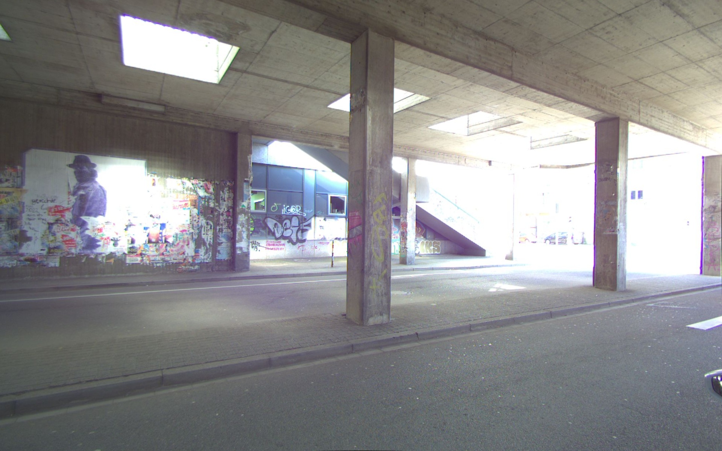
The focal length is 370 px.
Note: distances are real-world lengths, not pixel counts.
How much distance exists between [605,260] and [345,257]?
23.5 ft

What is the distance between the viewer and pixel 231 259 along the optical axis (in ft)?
40.6

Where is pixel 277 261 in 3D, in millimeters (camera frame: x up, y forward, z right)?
(-1277, 14872, -3475)

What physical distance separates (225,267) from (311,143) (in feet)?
17.5

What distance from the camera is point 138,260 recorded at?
11.0 m

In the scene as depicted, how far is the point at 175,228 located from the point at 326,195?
780cm

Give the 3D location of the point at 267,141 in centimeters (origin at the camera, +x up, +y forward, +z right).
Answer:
(364, 1609, -419)

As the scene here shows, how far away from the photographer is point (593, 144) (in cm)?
932

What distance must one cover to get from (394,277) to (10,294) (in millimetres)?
9137

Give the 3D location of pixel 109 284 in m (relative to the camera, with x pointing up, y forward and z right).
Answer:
(-1.40, 9.53, -6.55)

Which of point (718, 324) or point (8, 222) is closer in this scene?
point (718, 324)

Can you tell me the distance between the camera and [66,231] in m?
10.1

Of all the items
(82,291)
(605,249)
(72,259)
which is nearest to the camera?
(82,291)

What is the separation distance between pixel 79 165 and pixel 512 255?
1860 centimetres

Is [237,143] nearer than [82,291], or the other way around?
[82,291]

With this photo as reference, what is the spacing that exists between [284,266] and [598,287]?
9568 mm

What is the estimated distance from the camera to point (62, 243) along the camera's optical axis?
1003 centimetres

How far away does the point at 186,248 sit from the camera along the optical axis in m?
11.6

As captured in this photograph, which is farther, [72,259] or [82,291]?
[72,259]

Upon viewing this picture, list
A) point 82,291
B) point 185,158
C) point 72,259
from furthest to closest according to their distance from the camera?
point 185,158
point 72,259
point 82,291

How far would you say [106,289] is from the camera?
28.3ft

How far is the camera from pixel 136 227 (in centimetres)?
1091

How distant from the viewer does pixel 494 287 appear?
921 cm
